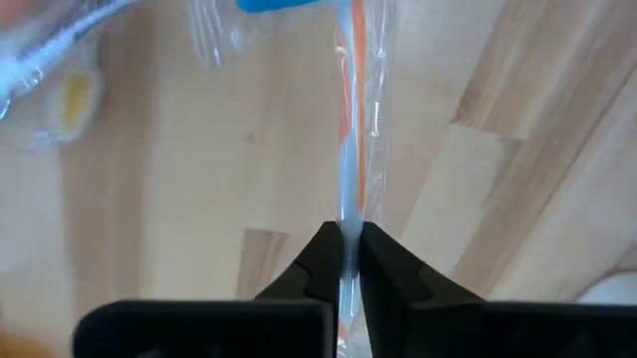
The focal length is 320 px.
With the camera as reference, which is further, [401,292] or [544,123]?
[544,123]

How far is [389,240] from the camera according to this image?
0.090m

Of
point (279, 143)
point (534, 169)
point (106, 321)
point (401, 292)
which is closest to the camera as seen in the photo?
point (106, 321)

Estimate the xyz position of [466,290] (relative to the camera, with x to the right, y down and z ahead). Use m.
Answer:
(0.029, 0.022, 0.063)

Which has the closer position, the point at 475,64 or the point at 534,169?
the point at 475,64

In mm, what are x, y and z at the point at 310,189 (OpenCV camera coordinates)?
(-4, 5, 163)

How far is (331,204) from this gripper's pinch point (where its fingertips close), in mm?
60

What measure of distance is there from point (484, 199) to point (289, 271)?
0.145 m

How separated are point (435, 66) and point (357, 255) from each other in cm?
9.5

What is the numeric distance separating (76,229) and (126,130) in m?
0.062

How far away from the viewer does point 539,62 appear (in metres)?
0.145

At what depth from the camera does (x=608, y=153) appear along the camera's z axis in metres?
0.171

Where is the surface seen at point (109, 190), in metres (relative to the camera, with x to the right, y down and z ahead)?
(-0.099, 0.005, 0.153)

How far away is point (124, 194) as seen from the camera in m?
0.155

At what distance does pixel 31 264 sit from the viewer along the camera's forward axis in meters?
0.167

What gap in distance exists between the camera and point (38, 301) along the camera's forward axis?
179mm

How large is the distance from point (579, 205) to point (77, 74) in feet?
0.854

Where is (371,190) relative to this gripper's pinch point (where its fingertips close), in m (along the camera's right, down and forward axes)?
(0.017, -0.013, 0.058)

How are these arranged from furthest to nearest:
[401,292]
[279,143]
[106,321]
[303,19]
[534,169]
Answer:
[534,169]
[279,143]
[303,19]
[401,292]
[106,321]

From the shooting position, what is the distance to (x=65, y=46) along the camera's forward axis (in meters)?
0.115

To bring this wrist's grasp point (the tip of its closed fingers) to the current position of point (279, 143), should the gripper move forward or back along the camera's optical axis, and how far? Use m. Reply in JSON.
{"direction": "forward", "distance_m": 0.041}

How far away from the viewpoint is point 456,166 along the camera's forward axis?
16.5cm

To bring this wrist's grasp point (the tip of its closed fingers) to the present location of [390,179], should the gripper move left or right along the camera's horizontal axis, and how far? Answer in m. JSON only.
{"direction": "right", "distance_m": 0.027}

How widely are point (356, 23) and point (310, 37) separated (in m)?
0.020

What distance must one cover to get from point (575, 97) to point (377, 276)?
0.488 feet

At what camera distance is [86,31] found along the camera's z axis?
117 mm

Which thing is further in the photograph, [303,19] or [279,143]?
[279,143]
